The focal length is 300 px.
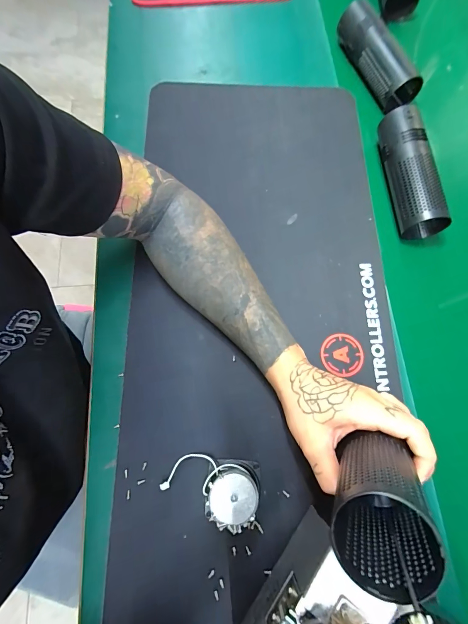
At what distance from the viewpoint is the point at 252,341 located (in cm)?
29.1

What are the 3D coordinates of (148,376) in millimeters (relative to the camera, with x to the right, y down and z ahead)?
(-91, 69, 329)

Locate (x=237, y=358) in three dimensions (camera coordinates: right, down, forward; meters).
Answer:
(0.004, 0.052, 0.335)

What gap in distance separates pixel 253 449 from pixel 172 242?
8.74 inches

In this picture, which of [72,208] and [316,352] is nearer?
[72,208]

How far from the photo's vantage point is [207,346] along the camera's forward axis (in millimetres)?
338

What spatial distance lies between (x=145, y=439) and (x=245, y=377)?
11.9 cm

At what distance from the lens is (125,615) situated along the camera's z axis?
0.268m

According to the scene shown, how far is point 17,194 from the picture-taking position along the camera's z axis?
0.196m

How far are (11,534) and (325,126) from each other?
1.870ft

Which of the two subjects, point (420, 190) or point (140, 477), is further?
point (420, 190)

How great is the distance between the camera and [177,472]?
301mm

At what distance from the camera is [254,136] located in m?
0.436

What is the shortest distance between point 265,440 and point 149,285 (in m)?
0.208

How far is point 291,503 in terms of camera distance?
29.8 cm

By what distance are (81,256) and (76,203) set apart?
1.006m

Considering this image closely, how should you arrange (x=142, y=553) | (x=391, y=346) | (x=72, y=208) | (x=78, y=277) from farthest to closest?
(x=78, y=277), (x=391, y=346), (x=142, y=553), (x=72, y=208)

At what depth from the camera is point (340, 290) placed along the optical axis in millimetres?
363

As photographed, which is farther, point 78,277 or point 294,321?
point 78,277

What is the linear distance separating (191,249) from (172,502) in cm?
24.5

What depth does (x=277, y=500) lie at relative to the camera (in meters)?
0.300

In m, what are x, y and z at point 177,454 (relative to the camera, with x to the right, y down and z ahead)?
(-0.056, 0.143, 0.307)

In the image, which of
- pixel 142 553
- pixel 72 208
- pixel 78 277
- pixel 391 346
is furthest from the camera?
pixel 78 277
